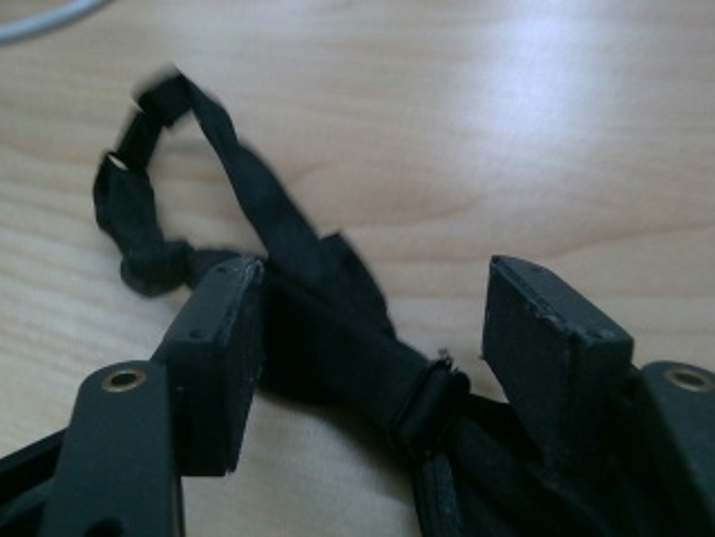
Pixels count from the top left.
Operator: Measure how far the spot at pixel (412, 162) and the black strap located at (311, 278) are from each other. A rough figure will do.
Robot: Best guess: 7 cm.
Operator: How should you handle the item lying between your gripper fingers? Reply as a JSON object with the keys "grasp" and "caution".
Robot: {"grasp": "close the fingers across the bunched fabric", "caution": "avoid snagging the loose loop"}
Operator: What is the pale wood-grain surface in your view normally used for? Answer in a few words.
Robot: Putting things on
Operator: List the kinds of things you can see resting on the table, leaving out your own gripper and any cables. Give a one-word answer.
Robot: Strap
